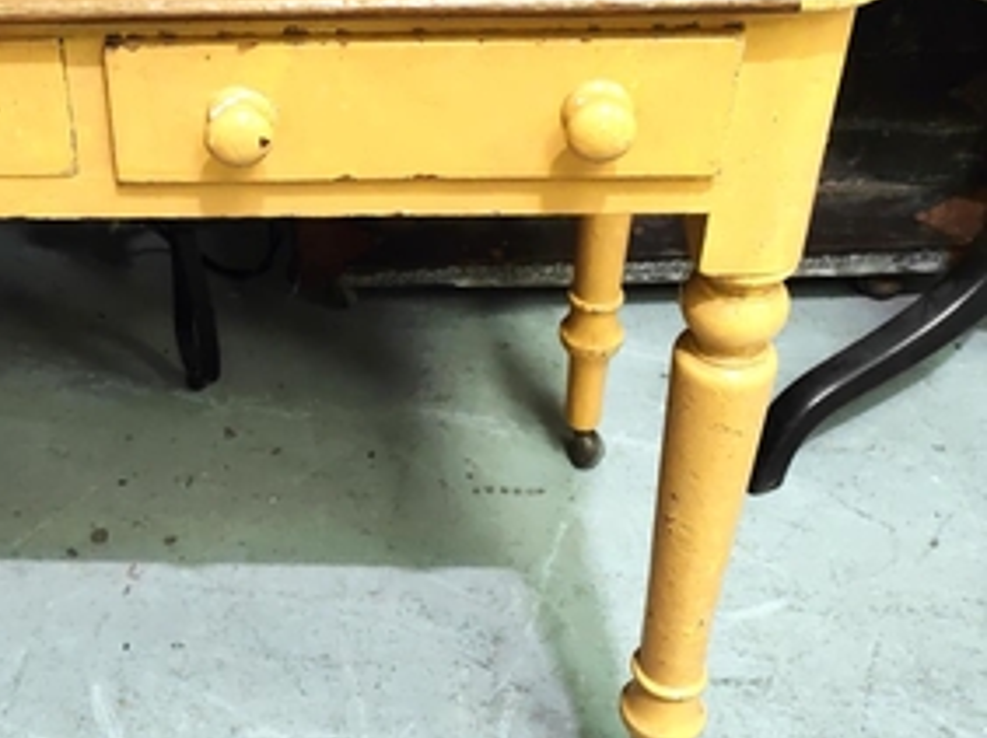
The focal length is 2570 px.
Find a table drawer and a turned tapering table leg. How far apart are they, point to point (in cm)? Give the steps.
Table drawer: at (421, 110), depth ~ 156.2 cm
Turned tapering table leg: at (698, 529), depth ~ 173.6 cm
Difference across the image ~ 34.4 cm
Depth difference = 173.6 - 156.2 = 17.4 cm
Total distance = sqrt(difference across the image**2 + depth difference**2) = sqrt(34.4**2 + 17.4**2) = 38.6 cm
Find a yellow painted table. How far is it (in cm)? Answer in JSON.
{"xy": [155, 19], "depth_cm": 153.0}
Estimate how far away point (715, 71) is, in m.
1.524
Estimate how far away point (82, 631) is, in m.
2.153
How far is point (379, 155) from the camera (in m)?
1.583
